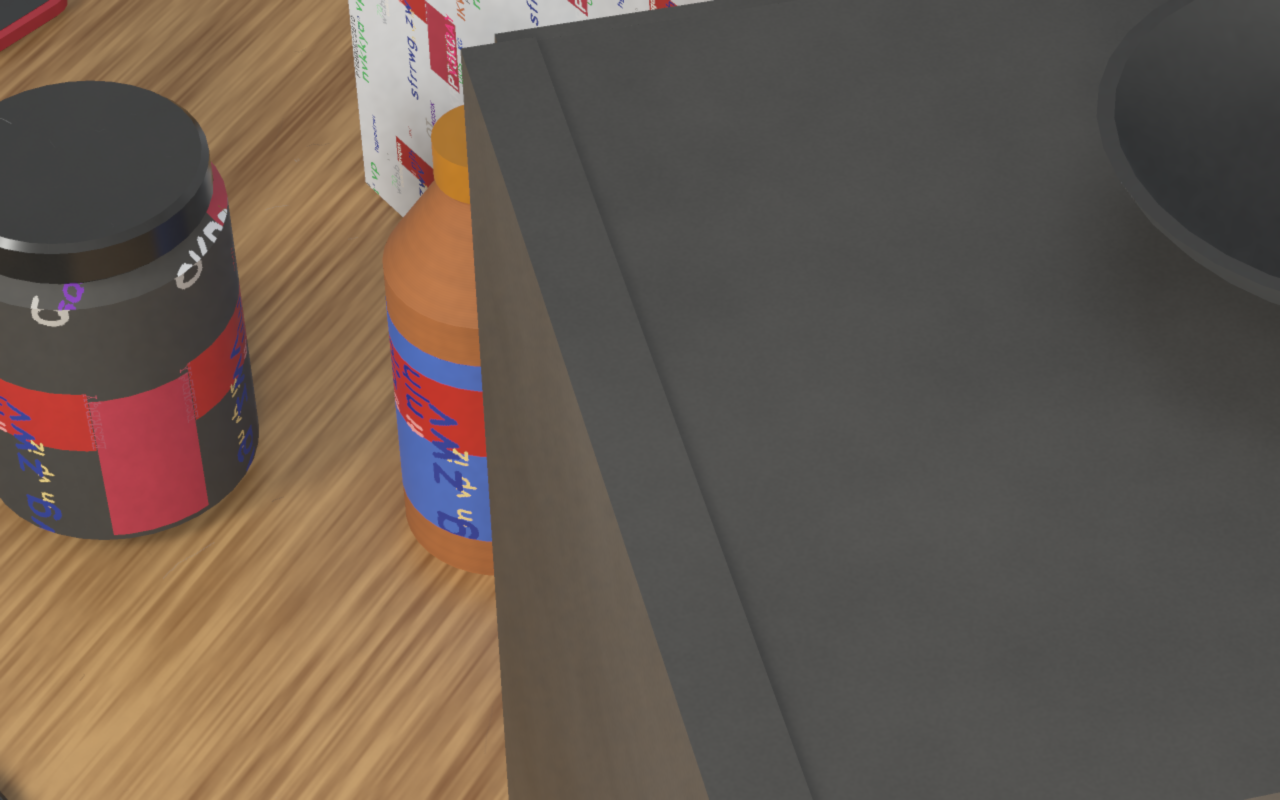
> how much further is the spot at pixel (x=389, y=153) than the jar near (x=117, y=315) from the cam
0.163 m
> Depth check: is the spot at pixel (x=1176, y=53) in front of the spot at pixel (x=917, y=763) from the camera's point of view? Reply YES or NO.
NO
> i need the depth for the spot at pixel (x=555, y=184)
0.525 m
> Is the spot at pixel (x=481, y=15) nearer the camera than the spot at pixel (x=770, y=123) is? Reply YES or NO.
NO
